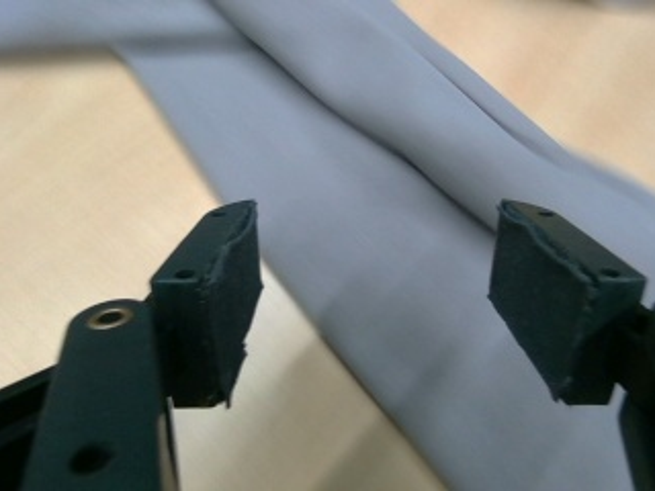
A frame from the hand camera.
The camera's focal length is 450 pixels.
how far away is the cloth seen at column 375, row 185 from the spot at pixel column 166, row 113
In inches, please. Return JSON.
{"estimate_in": 3}
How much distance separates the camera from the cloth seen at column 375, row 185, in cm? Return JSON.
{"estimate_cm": 14}
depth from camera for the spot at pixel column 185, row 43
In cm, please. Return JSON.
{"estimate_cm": 18}
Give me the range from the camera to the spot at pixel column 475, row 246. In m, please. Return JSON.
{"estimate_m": 0.12}
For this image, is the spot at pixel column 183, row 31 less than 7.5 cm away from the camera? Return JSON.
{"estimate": false}
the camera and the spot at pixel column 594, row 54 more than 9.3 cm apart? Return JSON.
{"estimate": true}
